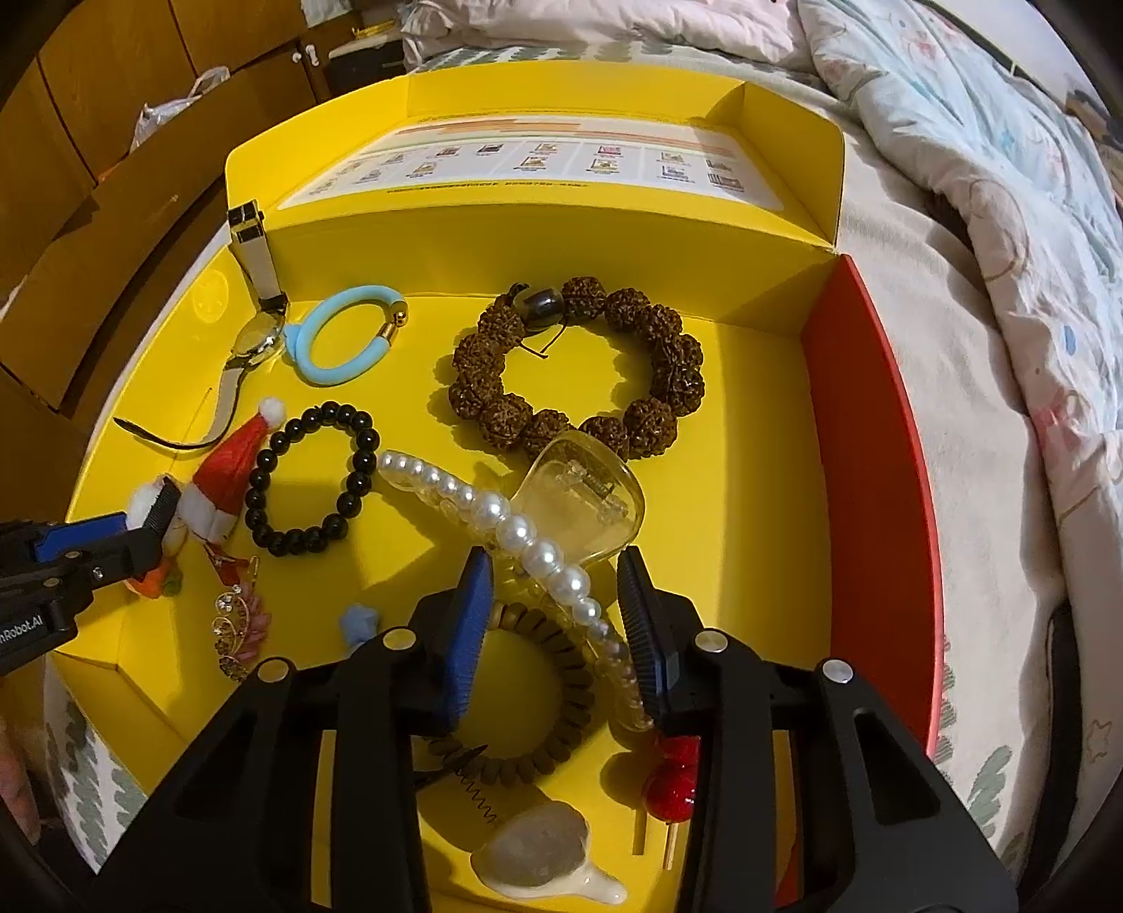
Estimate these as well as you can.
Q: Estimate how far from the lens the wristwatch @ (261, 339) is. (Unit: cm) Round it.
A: ~20 cm.
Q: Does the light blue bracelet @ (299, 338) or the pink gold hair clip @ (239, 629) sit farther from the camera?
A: The light blue bracelet.
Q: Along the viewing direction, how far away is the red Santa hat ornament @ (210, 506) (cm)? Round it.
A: ~13 cm.
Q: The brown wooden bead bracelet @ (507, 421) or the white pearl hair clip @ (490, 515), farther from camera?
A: The brown wooden bead bracelet.
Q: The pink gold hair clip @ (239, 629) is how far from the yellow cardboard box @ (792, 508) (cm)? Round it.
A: ~21 cm.
